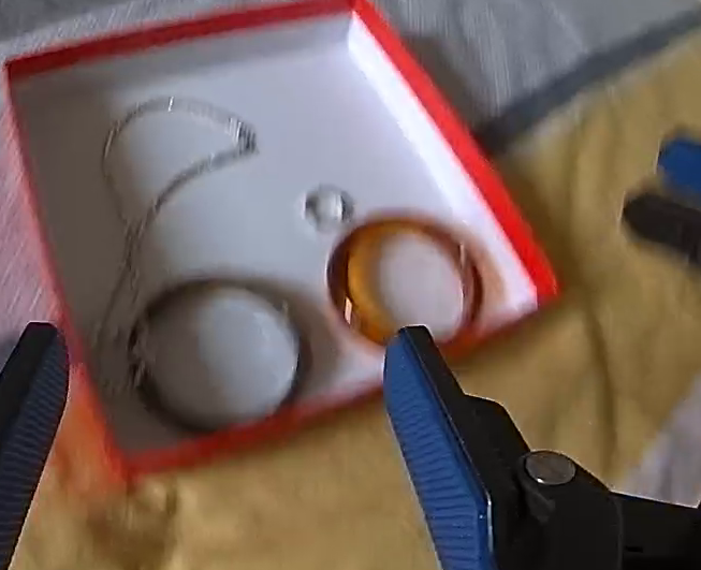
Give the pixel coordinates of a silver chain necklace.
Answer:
(180, 145)

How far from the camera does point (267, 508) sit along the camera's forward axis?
0.823 feet

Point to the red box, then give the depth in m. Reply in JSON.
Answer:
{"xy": [62, 209], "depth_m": 0.289}

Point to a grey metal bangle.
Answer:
(223, 365)

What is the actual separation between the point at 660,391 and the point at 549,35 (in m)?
0.265

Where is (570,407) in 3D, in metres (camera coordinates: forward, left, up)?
(0.301, -0.105, -0.060)

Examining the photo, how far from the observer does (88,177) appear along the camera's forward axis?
0.301 m

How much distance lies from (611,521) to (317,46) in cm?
34.9

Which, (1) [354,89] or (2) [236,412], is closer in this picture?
(2) [236,412]

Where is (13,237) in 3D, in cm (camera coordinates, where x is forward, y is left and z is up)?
(27.4, 15.3, 1.8)

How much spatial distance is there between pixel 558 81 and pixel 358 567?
0.327m

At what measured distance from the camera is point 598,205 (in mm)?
371

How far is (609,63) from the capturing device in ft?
1.453

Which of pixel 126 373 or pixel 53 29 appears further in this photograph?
pixel 53 29

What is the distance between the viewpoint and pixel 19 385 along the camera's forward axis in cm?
9.3

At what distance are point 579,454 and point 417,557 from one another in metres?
0.091

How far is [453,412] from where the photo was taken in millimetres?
99

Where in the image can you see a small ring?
(327, 204)

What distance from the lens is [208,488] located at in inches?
9.79

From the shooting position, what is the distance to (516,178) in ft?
1.204

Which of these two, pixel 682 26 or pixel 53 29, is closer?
pixel 53 29
